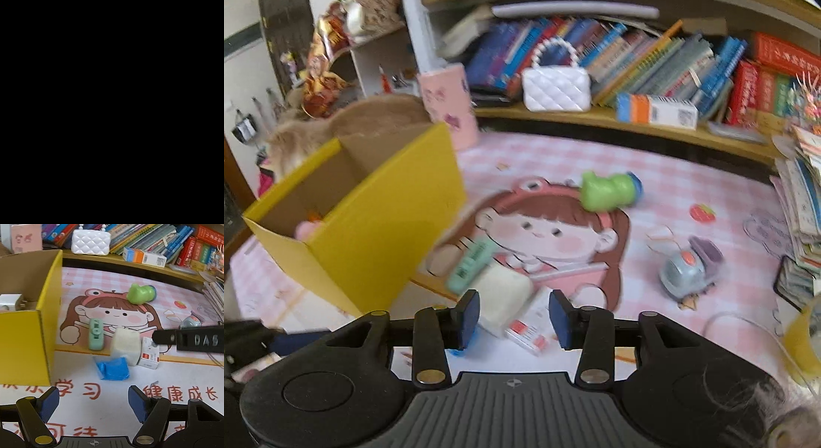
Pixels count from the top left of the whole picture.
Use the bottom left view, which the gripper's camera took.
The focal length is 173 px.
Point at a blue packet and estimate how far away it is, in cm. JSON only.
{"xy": [113, 369], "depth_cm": 22.4}
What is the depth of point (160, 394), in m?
0.23
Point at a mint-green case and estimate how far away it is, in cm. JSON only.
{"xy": [96, 334], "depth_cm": 27.4}
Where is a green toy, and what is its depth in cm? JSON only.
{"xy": [139, 293], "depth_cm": 36.0}
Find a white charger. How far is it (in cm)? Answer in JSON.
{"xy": [7, 302], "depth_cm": 30.0}
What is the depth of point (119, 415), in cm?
20.1
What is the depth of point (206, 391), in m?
0.23
